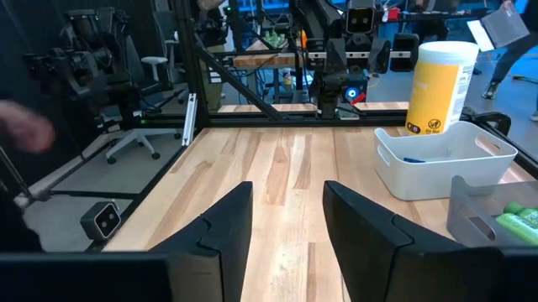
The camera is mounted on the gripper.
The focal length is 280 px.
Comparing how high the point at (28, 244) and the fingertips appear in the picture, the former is lower.
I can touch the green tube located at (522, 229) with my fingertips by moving 33 centimeters to the right, 17 centimeters down and 20 centimeters forward.
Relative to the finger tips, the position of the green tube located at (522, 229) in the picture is lower.
